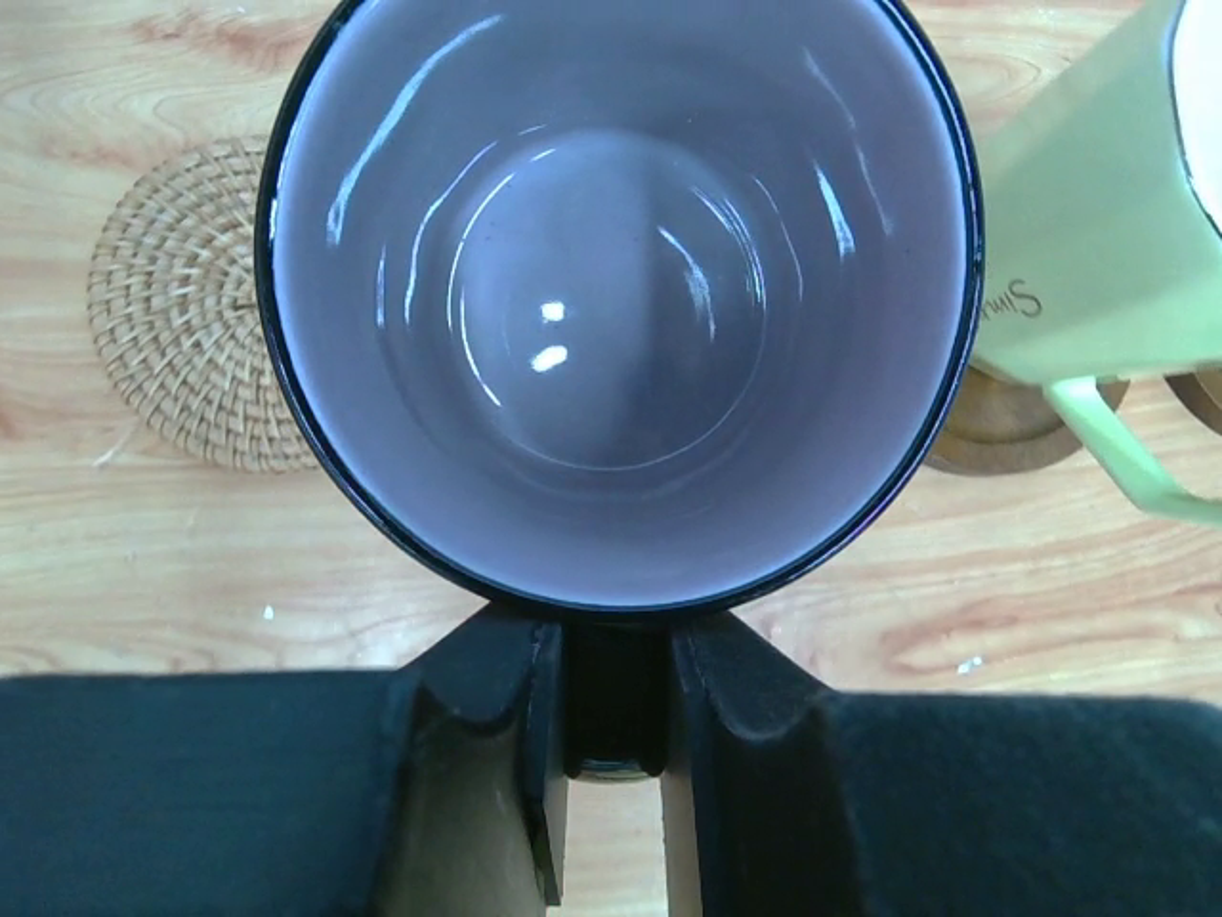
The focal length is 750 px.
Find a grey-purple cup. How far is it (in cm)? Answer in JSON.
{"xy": [617, 272], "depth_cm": 12.6}
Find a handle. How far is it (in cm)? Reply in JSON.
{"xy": [1075, 400], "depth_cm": 20.3}
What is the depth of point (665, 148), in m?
0.119
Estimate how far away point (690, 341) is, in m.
0.128
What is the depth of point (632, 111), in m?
0.115
